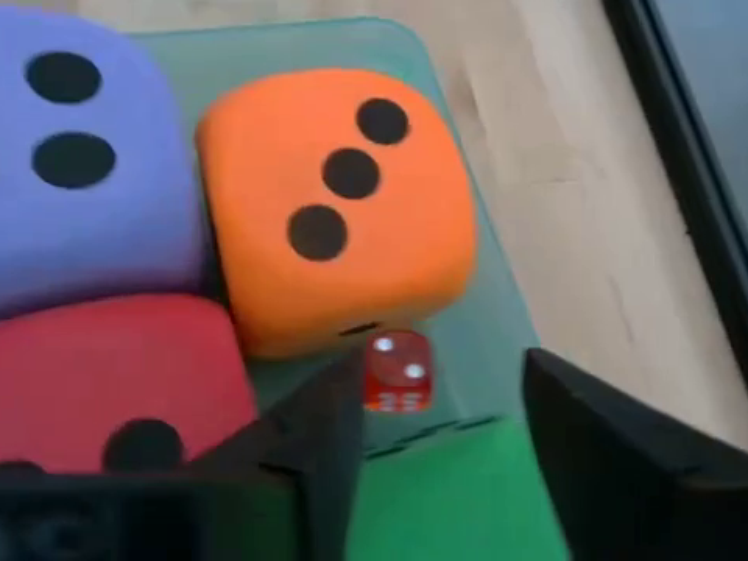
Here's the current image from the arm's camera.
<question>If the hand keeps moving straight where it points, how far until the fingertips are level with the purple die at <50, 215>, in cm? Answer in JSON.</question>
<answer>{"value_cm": 1.7}</answer>
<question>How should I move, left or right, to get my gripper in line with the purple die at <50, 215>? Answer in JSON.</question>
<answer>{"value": "left"}</answer>
